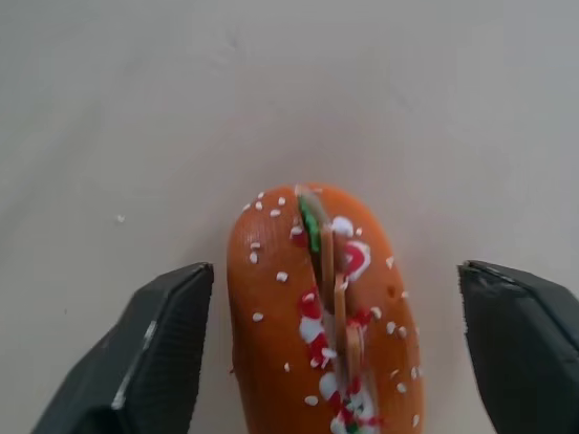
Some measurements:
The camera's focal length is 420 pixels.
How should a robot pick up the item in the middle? Close the fingers gently on its two long sides so it isn't squashed.
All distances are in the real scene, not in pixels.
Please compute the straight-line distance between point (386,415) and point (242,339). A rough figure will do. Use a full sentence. Point (386,415) and point (242,339) are 4 cm apart.
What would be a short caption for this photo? Gripper poised over a speckled bun
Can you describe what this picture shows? An orange-brown toy-like hot dog or filled bun with pale specks and red, white and green details lies on a plain greyish surface, between two dark gripper fingers.
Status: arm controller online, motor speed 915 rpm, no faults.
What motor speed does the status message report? The reported motor speed is 915 rpm.
